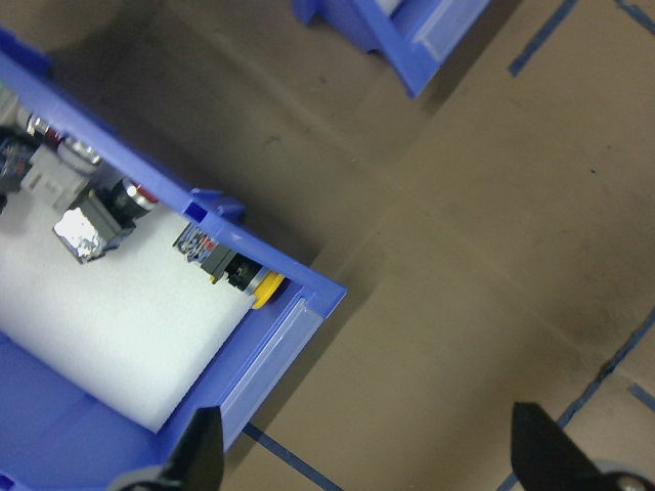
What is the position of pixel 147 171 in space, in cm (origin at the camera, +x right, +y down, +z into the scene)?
(-9.8, -3.9, 25.2)

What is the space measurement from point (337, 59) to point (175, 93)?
133 millimetres

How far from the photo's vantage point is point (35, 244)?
0.359 metres

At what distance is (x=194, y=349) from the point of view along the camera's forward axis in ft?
1.237

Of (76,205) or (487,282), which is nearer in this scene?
(76,205)

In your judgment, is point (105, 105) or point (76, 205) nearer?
point (76, 205)

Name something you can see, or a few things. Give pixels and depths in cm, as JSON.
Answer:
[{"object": "battery box", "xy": [409, 31], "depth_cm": 33.0}]

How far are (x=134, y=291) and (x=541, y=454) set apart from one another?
322mm

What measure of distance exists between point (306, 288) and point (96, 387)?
0.190 meters

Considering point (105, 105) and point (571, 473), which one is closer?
point (571, 473)

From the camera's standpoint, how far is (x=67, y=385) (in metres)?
0.365

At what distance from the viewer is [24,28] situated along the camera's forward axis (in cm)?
37.2

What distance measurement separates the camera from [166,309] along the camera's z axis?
372 millimetres

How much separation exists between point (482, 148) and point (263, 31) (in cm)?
20.3

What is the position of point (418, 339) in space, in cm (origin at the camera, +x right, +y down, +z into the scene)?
(7.5, 8.2, 41.0)

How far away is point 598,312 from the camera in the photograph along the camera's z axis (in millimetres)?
414

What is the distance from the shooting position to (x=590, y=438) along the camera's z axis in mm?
426

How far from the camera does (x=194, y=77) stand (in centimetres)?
38.0
